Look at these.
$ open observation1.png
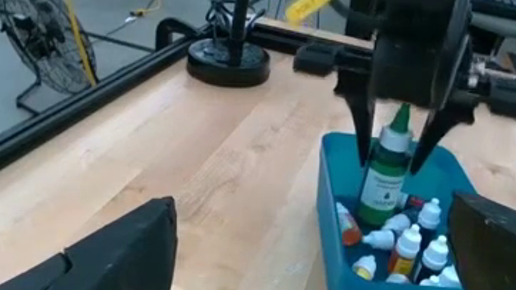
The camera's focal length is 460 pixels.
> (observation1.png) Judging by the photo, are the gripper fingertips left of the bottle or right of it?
Left.
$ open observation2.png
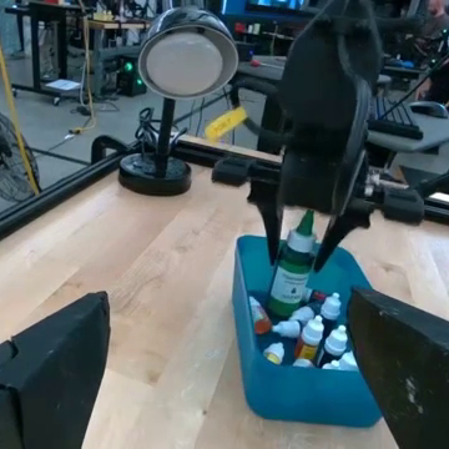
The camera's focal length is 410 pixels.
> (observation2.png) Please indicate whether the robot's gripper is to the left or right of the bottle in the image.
Left.
